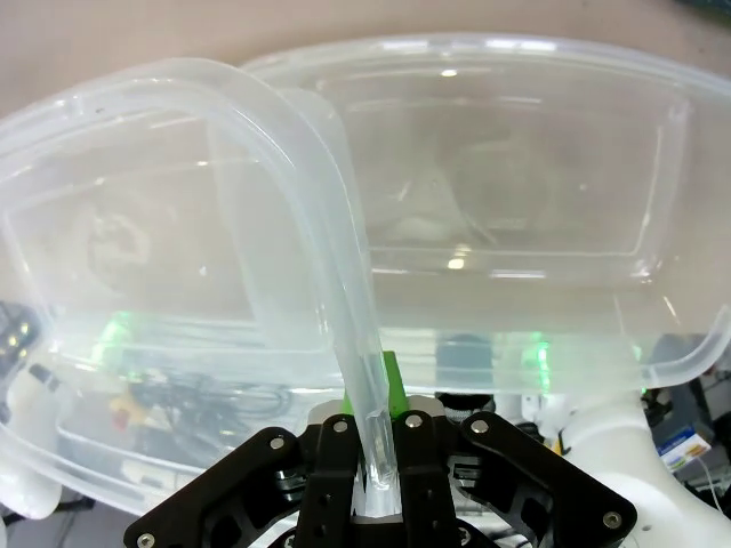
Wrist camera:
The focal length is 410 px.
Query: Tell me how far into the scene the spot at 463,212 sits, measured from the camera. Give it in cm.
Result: 29.6 cm.
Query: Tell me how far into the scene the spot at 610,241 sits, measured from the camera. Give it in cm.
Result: 28.8 cm.
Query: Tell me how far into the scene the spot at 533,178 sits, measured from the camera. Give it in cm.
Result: 27.2 cm.
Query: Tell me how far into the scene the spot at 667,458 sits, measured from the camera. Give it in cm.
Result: 112.1 cm.
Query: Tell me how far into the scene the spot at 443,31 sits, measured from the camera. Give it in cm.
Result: 22.4 cm.
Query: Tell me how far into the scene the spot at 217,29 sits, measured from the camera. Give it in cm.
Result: 23.8 cm.
